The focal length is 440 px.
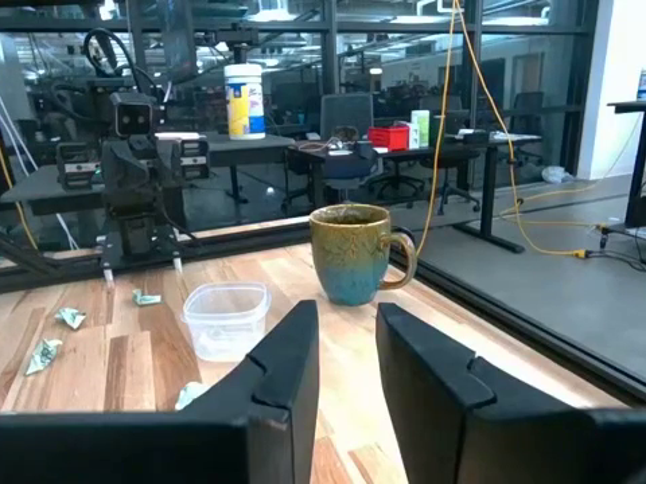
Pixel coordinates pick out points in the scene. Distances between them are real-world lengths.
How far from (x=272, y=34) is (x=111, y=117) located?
3.336 m

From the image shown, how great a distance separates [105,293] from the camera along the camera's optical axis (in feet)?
2.047

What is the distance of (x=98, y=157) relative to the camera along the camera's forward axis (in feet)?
1.760

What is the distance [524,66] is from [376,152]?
283.1 cm

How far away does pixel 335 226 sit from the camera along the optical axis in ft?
1.667

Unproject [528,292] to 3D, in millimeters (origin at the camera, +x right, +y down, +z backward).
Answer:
(1192, 293, -2565)

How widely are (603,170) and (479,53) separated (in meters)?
1.775

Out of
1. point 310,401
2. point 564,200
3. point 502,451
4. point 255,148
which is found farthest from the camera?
point 564,200

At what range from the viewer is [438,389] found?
0.068 metres

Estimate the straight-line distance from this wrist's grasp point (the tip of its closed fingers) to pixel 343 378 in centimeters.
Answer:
33.3

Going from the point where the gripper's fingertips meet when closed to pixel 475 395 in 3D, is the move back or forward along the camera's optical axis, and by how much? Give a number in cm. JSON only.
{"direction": "back", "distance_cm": 4.7}

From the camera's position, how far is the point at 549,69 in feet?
14.946

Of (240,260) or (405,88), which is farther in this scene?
(405,88)

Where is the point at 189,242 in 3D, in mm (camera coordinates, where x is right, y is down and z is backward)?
(-244, 1, -790)

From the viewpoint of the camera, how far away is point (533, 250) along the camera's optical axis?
3160 millimetres

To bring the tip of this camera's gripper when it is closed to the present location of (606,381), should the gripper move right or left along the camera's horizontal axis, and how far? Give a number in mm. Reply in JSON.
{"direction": "right", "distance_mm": 247}

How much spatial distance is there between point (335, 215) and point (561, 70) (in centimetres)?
501.8

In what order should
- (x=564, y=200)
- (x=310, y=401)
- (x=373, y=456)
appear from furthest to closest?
(x=564, y=200) → (x=373, y=456) → (x=310, y=401)

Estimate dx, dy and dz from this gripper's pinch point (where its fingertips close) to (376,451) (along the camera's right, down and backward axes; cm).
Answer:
(3.3, 14.2, -22.6)

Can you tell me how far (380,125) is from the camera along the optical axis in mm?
3157

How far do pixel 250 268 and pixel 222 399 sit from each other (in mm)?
649

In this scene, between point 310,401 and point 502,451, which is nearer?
point 502,451

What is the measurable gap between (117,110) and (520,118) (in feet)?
15.518

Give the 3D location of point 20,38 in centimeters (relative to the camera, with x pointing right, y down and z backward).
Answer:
(-217.3, -146.6, -305.7)

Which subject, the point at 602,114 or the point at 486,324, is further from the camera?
the point at 602,114

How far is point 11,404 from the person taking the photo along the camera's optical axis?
393 mm

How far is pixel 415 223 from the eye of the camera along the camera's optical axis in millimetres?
3634
